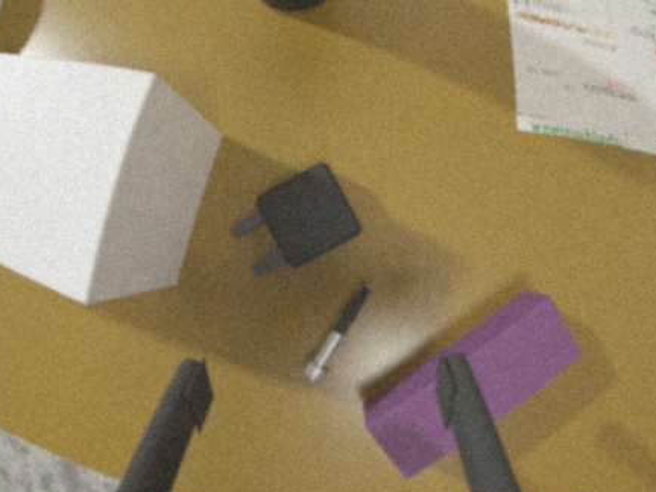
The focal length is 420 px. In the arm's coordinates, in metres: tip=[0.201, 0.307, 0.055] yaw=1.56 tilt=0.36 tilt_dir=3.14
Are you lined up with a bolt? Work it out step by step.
Bolt: at (336, 336)
Spot straight below the gripper: (329, 334)
Error right in the picture ≈ 0.003 m
Error up in the picture ≈ 0.000 m
Picture right, in the arm's axes = (cos(yaw), sin(yaw)) = (cos(1.56), sin(1.56)) = (0.011, 1.000)
Picture up, in the arm's axes = (-sin(yaw), cos(yaw)) = (-1.000, 0.011)
Move = error right × picture right + error up × picture up = 0.003 × (0.011, 1.000) + 0.000 × (-1.000, 0.011) = (0.000, 0.003) m
New position = tip + move = (0.201, 0.307) + (0.000, 0.003) = (0.201, 0.310) m
Length of the move = √(0.000² + 0.003²) = 0.003 m
Lined up (within 0.02 m)? 0.003 < 0.02, so yes
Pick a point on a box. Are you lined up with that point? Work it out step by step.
Box: at (52, 167)
Spot straight below the gripper: (329, 334)
Error right in the picture ≈ -0.099 m
Error up in the picture ≈ 0.078 m
Picture right, in the arm's axes = (cos(yaw), sin(yaw)) = (cos(1.56), sin(1.56)) = (0.011, 1.000)
Picture up, in the arm's axes = (-sin(yaw), cos(yaw)) = (-1.000, 0.011)
Move = error right × picture right + error up × picture up = -0.099 × (0.011, 1.000) + 0.078 × (-1.000, 0.011) = (-0.079, -0.098) m
New position = tip + move = (0.201, 0.307) + (-0.079, -0.098) = (0.122, 0.209) m
Length of the move = √((-0.079)² + (-0.098)²) = 0.126 m
Lined up (within 0.02 m)? 0.126 ≥ 0.02, so no
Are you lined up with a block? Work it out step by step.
Block: at (501, 371)
Spot straight below the gripper: (329, 334)
Error right in the picture ≈ 0.082 m
Error up in the picture ≈ -0.016 m
Picture right, in the arm's axes = (cos(yaw), sin(yaw)) = (cos(1.56), sin(1.56)) = (0.011, 1.000)
Picture up, in the arm's axes = (-sin(yaw), cos(yaw)) = (-1.000, 0.011)
Move = error right × picture right + error up × picture up = 0.082 × (0.011, 1.000) + (-0.016) × (-1.000, 0.011) = (0.017, 0.082) m
New position = tip + move = (0.201, 0.307) + (0.017, 0.082) = (0.218, 0.389) m
Length of the move = √(0.017² + 0.082²) = 0.084 m
Lined up (within 0.02 m)? 0.084 ≥ 0.02, so no
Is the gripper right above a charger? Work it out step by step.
Charger: at (302, 219)
Spot straight below the gripper: (329, 334)
Error right in the picture ≈ -0.011 m
Error up in the picture ≈ 0.058 m
Picture right, in the arm's axes = (cos(yaw), sin(yaw)) = (cos(1.56), sin(1.56)) = (0.011, 1.000)
Picture up, in the arm's axes = (-sin(yaw), cos(yaw)) = (-1.000, 0.011)
Move = error right × picture right + error up × picture up = -0.011 × (0.011, 1.000) + 0.058 × (-1.000, 0.011) = (-0.058, -0.010) m
New position = tip + move = (0.201, 0.307) + (-0.058, -0.010) = (0.143, 0.297) m
Length of the move = √((-0.058)² + (-0.010)²) = 0.059 m
Lined up (within 0.02 m)? 0.059 ≥ 0.02, so no
